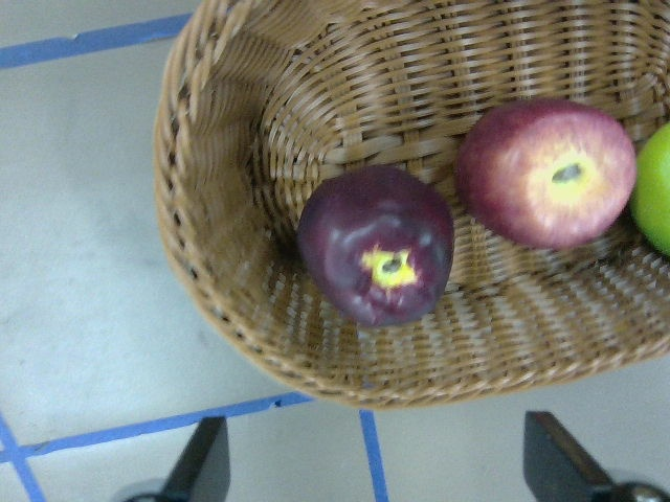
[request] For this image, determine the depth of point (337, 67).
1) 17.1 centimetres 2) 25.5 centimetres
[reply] 2
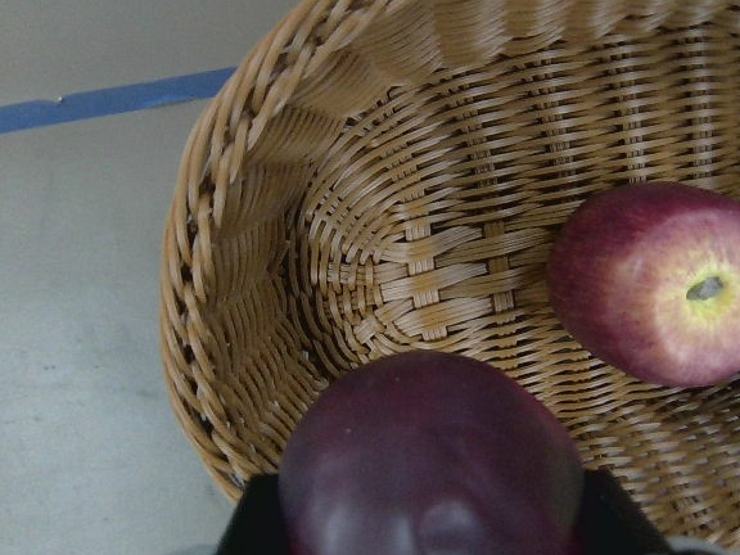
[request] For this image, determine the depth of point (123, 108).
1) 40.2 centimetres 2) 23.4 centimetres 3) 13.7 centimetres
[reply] 2
